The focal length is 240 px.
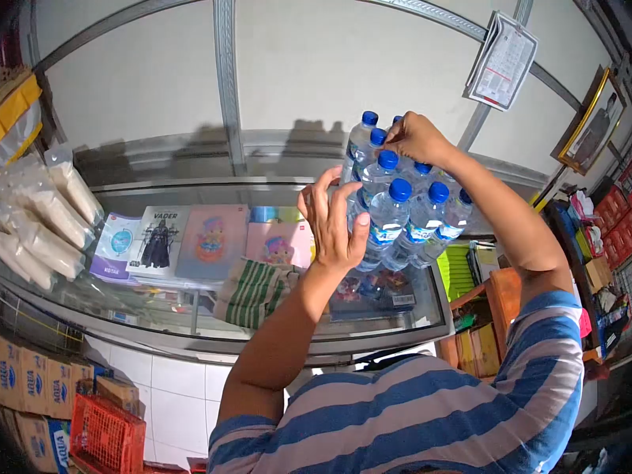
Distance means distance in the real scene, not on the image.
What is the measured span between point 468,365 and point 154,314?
1878 millimetres

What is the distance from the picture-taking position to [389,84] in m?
1.05

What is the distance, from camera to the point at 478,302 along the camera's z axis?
1179 mm

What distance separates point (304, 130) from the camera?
3.486 feet

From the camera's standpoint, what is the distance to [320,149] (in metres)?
1.12

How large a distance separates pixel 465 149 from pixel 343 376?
4.329 ft

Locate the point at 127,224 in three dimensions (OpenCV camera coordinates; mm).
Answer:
(-585, -30, 585)

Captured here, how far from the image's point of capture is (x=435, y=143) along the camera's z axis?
0.30m

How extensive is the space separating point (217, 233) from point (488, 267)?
150.4cm

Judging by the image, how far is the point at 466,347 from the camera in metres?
1.10

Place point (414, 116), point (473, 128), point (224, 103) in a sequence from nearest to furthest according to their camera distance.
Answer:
point (414, 116), point (224, 103), point (473, 128)

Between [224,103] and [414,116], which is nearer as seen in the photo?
[414,116]

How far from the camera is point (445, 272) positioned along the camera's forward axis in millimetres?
1396

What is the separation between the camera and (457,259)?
1.46 metres

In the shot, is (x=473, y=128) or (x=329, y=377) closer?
(x=329, y=377)

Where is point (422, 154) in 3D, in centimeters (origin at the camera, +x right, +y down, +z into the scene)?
(15.4, -11.8, 31.4)

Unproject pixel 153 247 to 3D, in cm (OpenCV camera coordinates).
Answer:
(-42.3, 3.2, 52.9)

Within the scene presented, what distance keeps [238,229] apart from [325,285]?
33.0 centimetres

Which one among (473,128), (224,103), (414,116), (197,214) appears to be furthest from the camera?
(473,128)

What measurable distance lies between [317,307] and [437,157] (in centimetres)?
27.9

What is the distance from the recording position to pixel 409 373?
282 mm

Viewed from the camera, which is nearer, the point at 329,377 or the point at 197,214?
the point at 329,377

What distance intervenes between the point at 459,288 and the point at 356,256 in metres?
1.34
